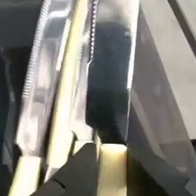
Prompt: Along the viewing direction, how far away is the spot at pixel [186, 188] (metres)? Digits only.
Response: 0.069

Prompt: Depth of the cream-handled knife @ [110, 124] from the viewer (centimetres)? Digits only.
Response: 9.9

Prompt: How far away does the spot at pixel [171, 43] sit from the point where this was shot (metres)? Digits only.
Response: 1.677

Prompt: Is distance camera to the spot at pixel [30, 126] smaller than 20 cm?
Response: Yes.

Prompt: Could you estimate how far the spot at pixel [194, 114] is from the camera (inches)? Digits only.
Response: 63.2

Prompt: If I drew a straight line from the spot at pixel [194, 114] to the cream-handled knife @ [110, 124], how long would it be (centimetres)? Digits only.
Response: 160.0

